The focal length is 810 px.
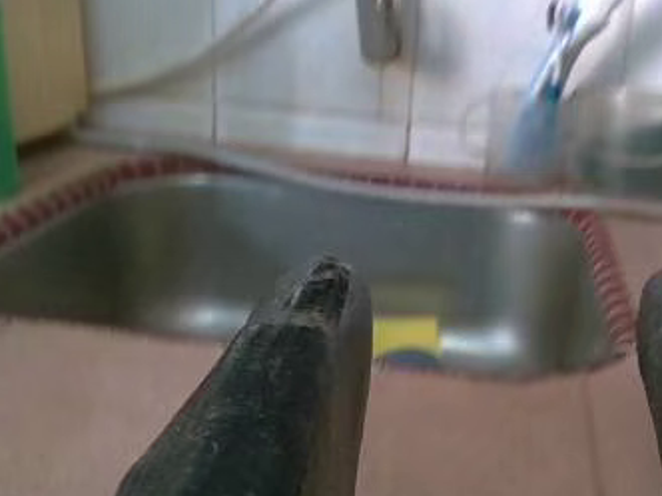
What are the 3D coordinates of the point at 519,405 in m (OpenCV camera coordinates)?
(0.084, 0.070, 0.349)

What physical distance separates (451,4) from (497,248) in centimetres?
22.5

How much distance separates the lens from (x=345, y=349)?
8.4 cm

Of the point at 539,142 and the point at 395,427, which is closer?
the point at 395,427

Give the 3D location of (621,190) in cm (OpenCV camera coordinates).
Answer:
(23.4, -4.7, 62.2)

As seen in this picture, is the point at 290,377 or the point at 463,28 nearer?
the point at 290,377

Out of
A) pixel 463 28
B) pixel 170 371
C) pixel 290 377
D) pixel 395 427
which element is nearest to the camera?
pixel 290 377

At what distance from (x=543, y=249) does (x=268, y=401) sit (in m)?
0.609

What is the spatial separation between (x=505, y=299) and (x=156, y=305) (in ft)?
0.994

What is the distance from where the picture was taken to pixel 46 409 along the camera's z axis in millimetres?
340

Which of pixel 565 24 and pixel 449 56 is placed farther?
pixel 449 56

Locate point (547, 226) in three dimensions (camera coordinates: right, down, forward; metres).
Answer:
(0.180, -0.019, 0.648)

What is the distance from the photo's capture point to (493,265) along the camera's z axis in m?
0.683

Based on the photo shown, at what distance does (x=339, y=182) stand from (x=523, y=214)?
0.523 ft

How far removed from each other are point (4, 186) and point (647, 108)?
1.577 feet

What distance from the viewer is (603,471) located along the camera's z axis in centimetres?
30.3

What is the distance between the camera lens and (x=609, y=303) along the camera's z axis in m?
0.479

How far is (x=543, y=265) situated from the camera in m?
0.651

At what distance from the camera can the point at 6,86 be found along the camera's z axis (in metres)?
0.582

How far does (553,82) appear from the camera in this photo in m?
0.653

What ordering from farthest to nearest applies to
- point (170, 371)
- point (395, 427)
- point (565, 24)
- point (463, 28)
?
point (463, 28)
point (565, 24)
point (170, 371)
point (395, 427)

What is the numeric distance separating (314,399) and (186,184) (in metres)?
0.660

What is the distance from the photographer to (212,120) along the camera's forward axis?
2.611 ft
